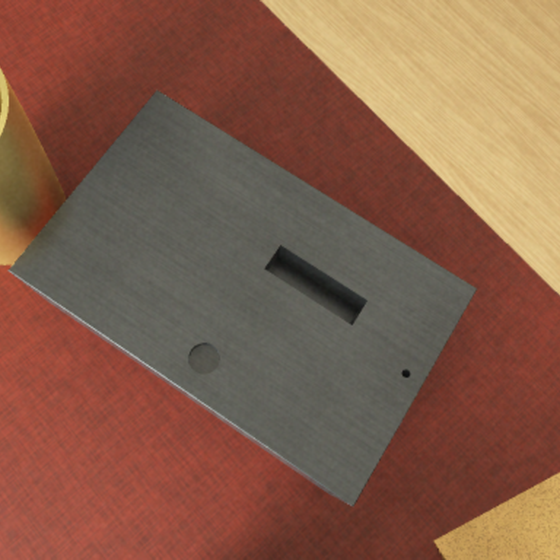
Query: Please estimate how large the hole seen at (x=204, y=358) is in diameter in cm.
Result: 1.5 centimetres
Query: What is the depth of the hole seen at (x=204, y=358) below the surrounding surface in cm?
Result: 0.6 centimetres
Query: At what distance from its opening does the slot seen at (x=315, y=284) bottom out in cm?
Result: 2.0 centimetres
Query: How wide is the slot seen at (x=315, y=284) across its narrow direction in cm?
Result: 1.5 centimetres
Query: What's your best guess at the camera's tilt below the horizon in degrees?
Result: 74°
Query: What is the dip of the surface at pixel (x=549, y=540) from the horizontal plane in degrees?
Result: 30°
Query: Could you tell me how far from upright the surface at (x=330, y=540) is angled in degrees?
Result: 90°
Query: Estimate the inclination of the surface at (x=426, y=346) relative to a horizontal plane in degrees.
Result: 0°
